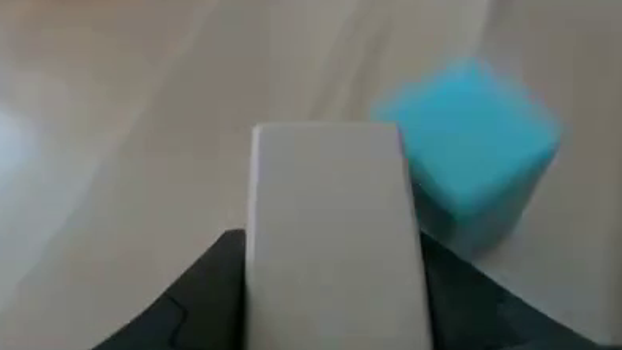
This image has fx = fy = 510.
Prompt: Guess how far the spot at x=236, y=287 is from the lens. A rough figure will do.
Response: ~80 mm

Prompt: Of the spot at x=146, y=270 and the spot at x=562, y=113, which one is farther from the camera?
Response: the spot at x=562, y=113

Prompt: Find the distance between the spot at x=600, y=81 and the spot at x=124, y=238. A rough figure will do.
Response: ~141 mm

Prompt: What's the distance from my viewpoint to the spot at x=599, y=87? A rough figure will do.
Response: ~152 mm

